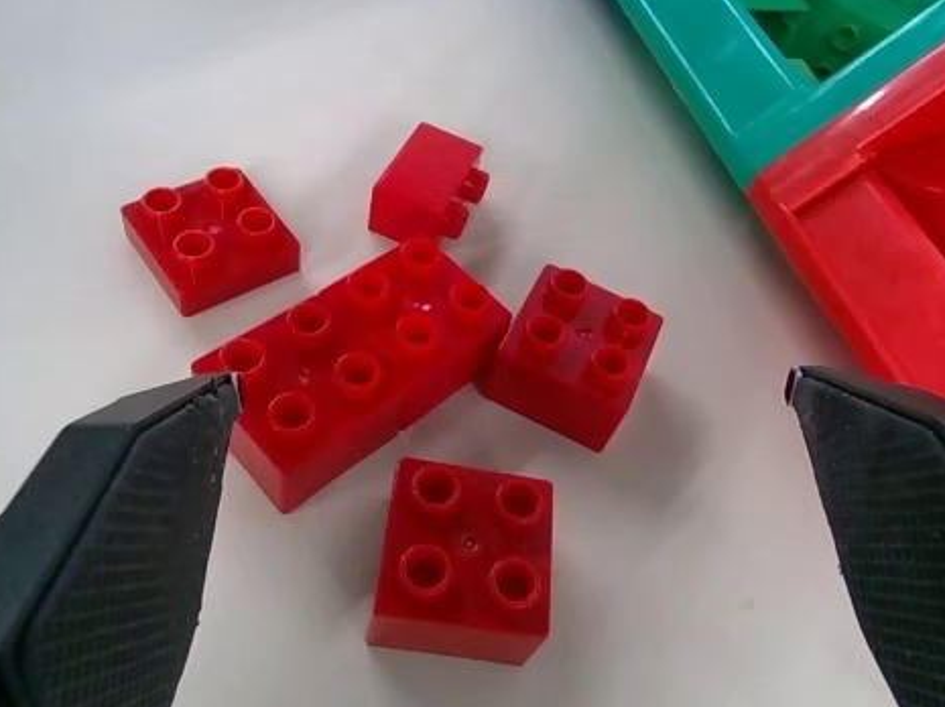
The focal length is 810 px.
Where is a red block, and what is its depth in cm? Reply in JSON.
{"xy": [464, 588], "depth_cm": 14.0}
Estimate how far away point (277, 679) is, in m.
0.14
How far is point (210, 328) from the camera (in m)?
0.18
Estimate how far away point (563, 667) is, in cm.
15.9
